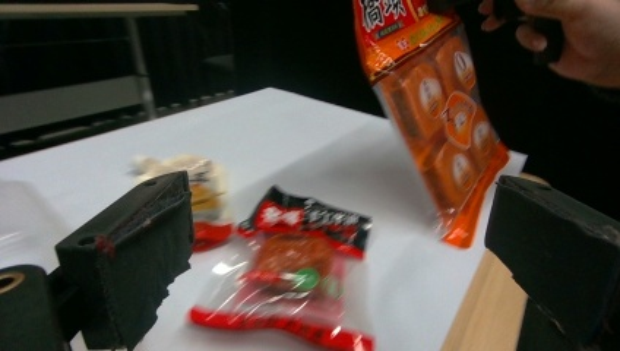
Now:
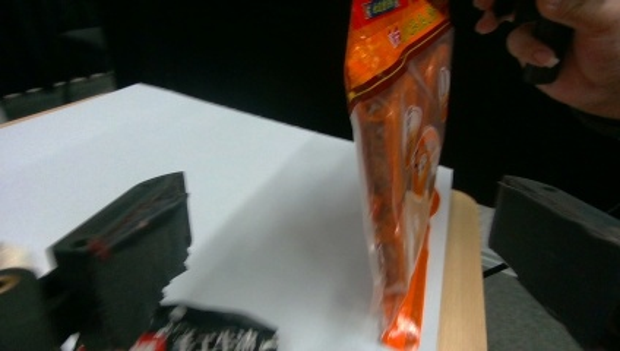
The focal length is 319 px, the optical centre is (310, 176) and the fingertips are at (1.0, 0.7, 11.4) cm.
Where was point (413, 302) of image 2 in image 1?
[468, 222]
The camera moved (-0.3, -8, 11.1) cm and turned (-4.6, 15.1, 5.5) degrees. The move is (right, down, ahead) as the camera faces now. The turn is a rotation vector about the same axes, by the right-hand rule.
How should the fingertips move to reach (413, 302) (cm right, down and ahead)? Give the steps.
Same point in image 1: (468, 222)
Lens distortion: small
Corrected for the turn = (468, 222) rotated by (4.6, -15.1, -5.5) degrees = (375, 183)
Parallax in y = 183 − 302 = -119 px
Pixels from centre = 183 − 176 = 7 px
Depth = (focal length × move down − pixels from centre × move ahead) / parallax = (319 × (-8) − 7 × 11.1) / (-119) = (-2552 − 77.7) / (-119) = -2629.7 / (-119) = 22.1 cm
Right of the camera = (x − centre x) × depth / focal length = (413 − 310) × 22.1 / 319 = 7.1 cm
Down from the camera = (y − centre y) × depth / focal length = (302 − 176) × 22.1 / 319 = 8.7 cm
From the fingertips = (right, down, depth) − fingertips = (7.1, 8.7, 22.1) − (1.0, 0.7, 11.4) = (6.1, 8.0, 10.7) cm
Between the fingers? no
